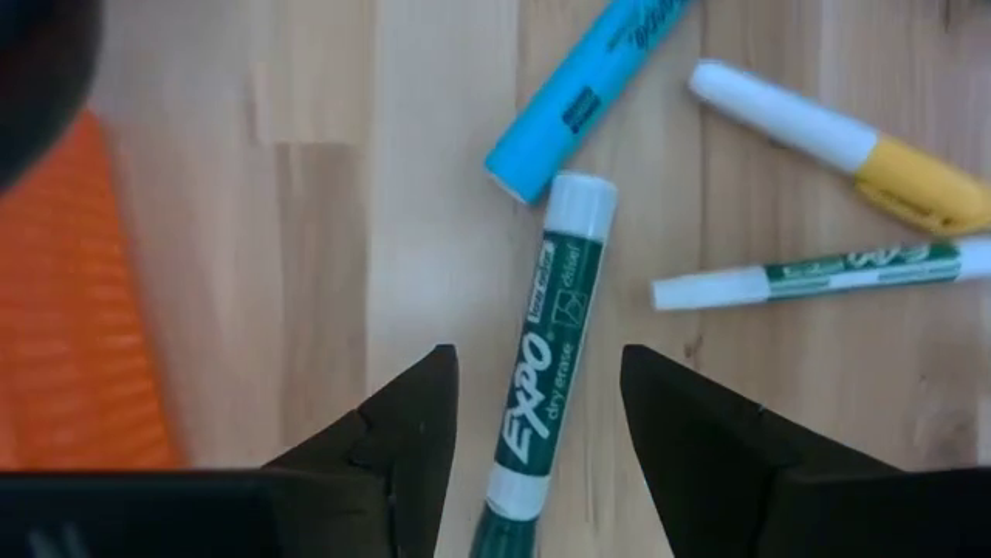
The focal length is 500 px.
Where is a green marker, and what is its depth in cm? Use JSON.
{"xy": [533, 386], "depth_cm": 13.1}
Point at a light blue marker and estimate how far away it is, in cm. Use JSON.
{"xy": [581, 93], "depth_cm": 13.2}
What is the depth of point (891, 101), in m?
0.140
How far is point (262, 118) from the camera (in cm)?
15.5
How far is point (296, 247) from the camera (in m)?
0.154
